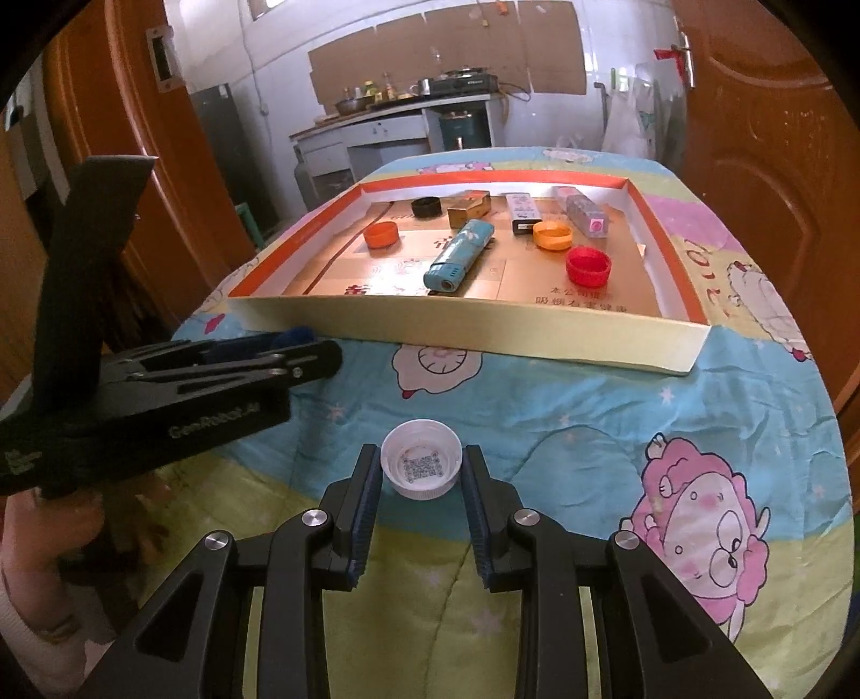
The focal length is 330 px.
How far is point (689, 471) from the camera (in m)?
0.098
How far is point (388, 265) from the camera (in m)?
0.244
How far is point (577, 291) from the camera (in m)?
0.184
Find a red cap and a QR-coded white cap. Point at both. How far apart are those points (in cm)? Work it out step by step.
Red cap: pixel (589, 268), depth ≈ 19.2 cm
QR-coded white cap: pixel (422, 452), depth ≈ 12.3 cm
Difference in the image plane ≈ 14.7 cm
Depth difference = 19.2 − 12.3 = 6.9 cm
Distance = √(difference in the image plane² + depth difference²) = √(14.7² + 6.9²) = 16.2 cm
